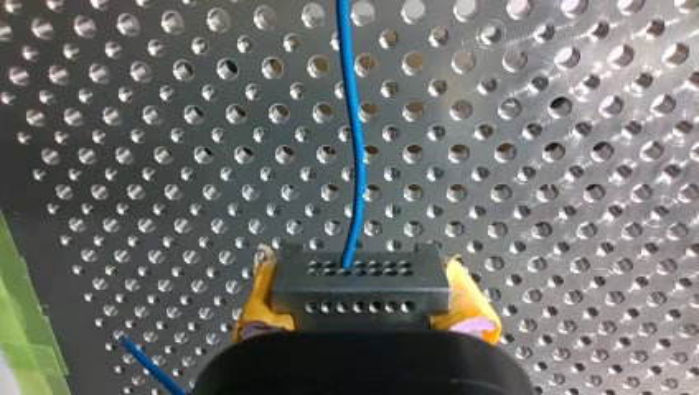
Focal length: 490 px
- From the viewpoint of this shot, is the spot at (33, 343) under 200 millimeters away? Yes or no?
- No.
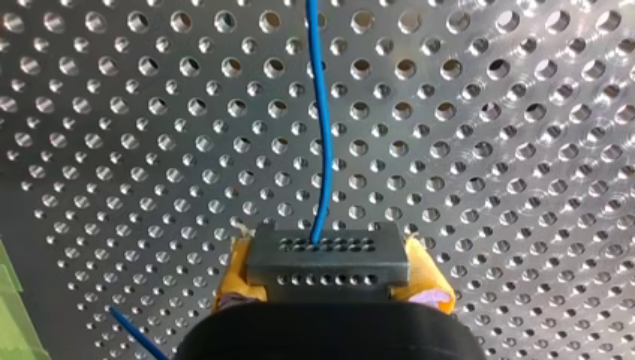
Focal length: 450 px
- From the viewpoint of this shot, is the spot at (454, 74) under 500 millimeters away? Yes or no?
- Yes.
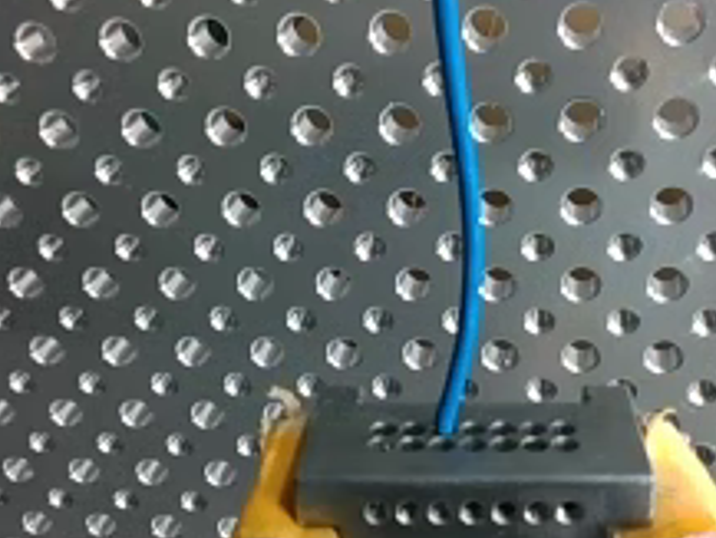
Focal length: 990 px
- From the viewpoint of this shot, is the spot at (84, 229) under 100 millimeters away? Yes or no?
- No.
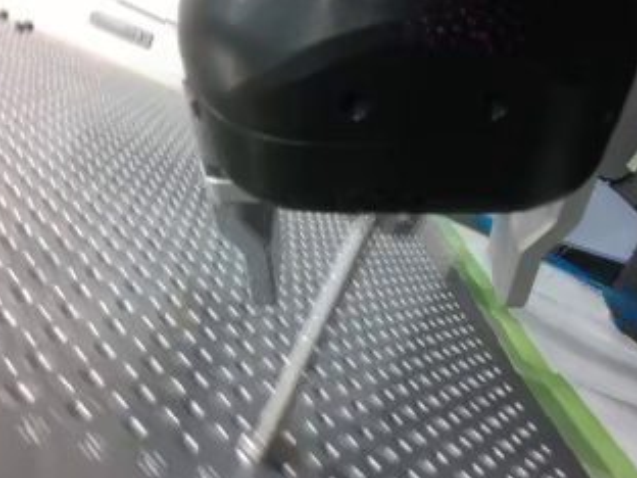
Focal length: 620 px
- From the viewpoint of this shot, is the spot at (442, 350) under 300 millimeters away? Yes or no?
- No.
